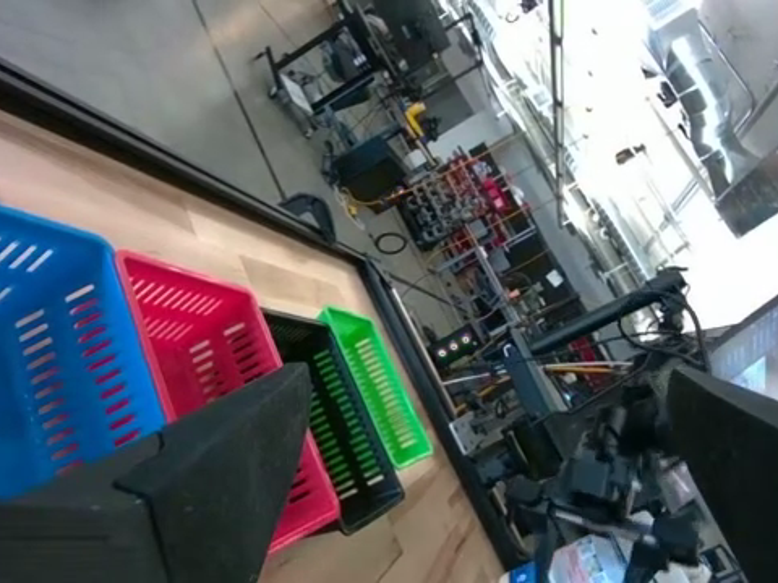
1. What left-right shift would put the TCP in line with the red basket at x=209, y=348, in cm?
left: 16.3
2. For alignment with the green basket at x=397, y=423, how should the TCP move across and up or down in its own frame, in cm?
left: 5.7 / down: 23.9
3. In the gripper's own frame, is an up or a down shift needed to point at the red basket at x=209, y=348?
down
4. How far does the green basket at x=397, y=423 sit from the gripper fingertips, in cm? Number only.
42.6
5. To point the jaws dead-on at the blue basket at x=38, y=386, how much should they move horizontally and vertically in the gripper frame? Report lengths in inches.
left: 7.6 / down: 2.5
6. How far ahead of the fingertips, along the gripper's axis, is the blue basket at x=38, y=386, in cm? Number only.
10.9
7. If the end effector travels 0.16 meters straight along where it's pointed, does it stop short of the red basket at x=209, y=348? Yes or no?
yes
